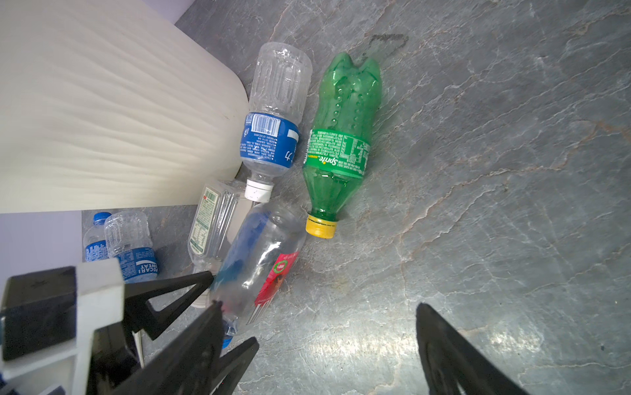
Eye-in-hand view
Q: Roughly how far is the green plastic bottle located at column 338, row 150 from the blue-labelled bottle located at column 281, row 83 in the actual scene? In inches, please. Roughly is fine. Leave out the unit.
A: 4
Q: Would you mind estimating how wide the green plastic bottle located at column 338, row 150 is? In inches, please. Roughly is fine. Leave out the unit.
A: 2
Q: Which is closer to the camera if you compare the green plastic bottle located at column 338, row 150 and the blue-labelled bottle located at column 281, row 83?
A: green plastic bottle
